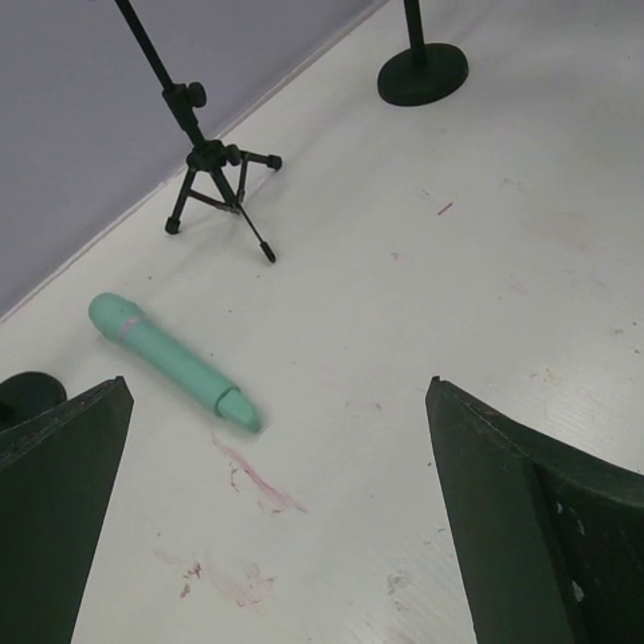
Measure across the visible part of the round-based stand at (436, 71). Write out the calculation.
Real size ~ 10.6 cm
Edges: (379, 87), (467, 63)
Apparent size = sqrt((467 - 379)**2 + (87 - 63)**2) = 91 px
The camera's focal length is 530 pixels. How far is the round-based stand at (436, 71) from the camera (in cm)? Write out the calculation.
Depth = focal length * real size / apparent size = 530 * 10.6 / 91 = 61.7 cm
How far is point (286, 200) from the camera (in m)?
0.599
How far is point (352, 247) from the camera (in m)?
0.527
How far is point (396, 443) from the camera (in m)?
0.399
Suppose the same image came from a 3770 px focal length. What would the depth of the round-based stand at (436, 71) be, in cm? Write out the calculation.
Depth = focal length * real size / apparent size = 3770 * 10.6 / 91 = 439.1 cm
